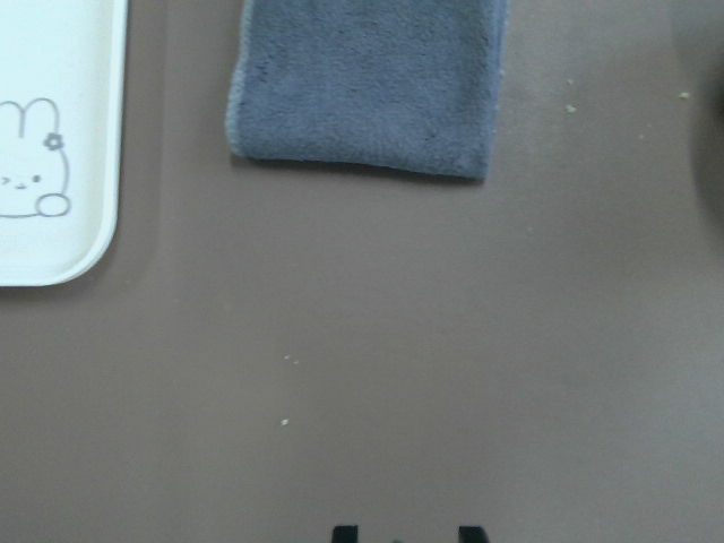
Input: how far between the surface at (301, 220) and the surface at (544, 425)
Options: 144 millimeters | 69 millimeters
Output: 144 millimeters
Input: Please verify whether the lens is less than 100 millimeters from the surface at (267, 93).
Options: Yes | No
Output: No
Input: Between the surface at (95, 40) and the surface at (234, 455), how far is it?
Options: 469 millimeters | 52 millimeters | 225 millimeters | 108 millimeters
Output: 225 millimeters
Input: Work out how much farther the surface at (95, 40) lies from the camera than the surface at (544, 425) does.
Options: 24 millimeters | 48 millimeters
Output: 48 millimeters
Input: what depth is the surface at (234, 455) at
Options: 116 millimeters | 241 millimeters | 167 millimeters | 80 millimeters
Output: 241 millimeters
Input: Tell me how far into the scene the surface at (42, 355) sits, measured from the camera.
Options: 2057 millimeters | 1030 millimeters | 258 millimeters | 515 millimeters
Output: 258 millimeters
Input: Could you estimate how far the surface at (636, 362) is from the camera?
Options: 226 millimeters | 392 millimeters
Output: 226 millimeters
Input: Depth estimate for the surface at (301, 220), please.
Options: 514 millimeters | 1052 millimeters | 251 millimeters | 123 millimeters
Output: 251 millimeters
